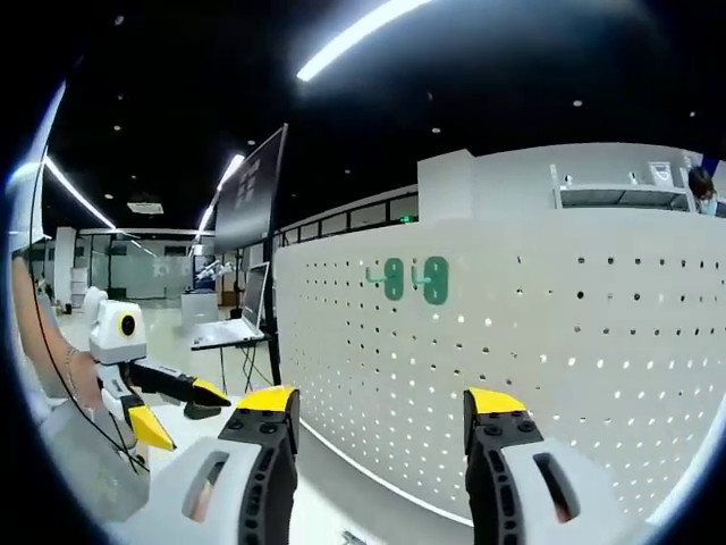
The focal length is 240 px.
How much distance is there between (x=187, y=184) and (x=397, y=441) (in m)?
4.736

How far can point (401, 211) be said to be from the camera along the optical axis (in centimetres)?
385.6

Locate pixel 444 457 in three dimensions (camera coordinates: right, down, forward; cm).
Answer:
(7.6, 19.9, 20.6)

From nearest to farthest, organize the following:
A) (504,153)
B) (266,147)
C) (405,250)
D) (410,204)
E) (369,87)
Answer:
(405,250) < (266,147) < (369,87) < (504,153) < (410,204)

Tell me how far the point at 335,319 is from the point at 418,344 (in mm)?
138

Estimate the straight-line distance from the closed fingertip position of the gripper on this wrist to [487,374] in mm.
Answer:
106

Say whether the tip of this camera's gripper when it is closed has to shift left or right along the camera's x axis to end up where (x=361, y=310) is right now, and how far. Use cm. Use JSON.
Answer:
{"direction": "left", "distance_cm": 3.0}

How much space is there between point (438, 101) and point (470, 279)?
2493 mm

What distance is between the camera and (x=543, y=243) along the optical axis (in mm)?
151

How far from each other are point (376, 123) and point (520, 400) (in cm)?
285.7

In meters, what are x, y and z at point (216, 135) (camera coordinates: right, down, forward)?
(-2.010, -1.799, 2.101)

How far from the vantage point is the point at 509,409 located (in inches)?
2.98

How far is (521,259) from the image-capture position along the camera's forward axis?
0.165 meters

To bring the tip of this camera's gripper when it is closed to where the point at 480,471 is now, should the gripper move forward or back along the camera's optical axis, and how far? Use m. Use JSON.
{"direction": "back", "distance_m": 0.074}

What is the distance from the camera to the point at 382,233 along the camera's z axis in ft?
0.867

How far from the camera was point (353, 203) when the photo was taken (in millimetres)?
4496

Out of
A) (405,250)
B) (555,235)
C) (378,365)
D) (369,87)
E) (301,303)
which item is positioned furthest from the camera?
(369,87)

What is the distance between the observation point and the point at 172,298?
399.3cm

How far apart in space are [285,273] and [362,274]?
8.65 inches

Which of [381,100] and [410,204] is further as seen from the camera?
[410,204]

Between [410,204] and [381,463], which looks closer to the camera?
[381,463]

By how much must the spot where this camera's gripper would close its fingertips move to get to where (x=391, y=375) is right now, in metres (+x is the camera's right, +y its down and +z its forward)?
(0.007, 0.055, 0.131)

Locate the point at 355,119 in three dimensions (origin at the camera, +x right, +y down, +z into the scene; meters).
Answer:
(-0.233, -1.789, 2.261)

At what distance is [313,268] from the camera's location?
365 mm

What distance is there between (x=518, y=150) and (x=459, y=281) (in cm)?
292.7

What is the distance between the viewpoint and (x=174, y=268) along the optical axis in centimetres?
403.4

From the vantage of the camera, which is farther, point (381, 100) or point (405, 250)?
point (381, 100)
